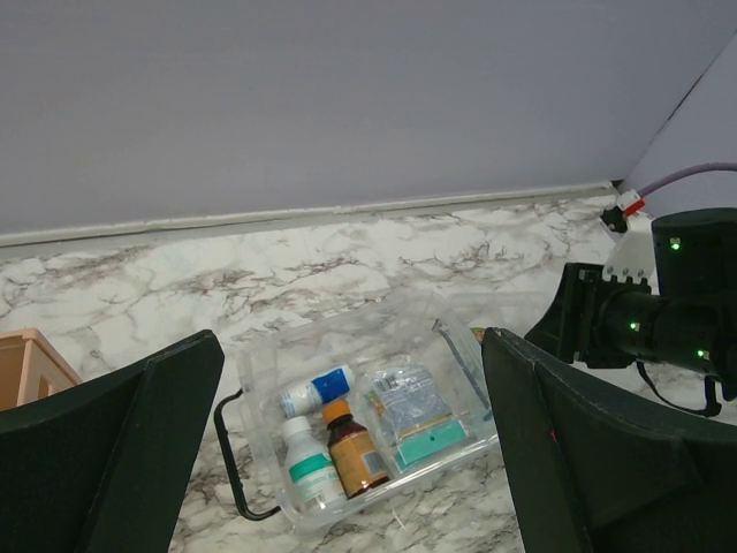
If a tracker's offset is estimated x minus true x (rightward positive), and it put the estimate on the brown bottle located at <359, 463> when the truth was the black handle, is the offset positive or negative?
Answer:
positive
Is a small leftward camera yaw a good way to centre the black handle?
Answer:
yes
